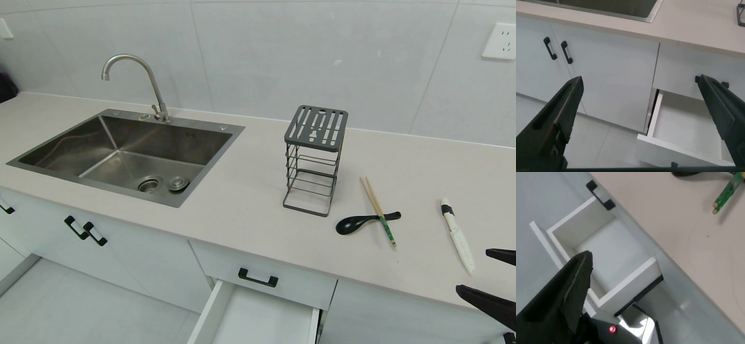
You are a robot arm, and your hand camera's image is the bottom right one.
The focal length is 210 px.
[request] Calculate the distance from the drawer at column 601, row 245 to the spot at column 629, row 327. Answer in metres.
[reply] Approximately 0.340 metres.
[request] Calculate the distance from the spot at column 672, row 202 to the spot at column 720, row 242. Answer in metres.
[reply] Approximately 0.103 metres.
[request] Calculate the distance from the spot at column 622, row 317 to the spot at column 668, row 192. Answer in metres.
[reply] Approximately 0.610 metres.
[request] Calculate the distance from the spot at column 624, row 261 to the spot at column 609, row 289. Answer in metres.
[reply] Approximately 0.113 metres.
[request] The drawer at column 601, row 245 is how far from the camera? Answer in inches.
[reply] That's 32.3 inches.
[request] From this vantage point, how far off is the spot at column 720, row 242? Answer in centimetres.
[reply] It's about 29.7 centimetres away.
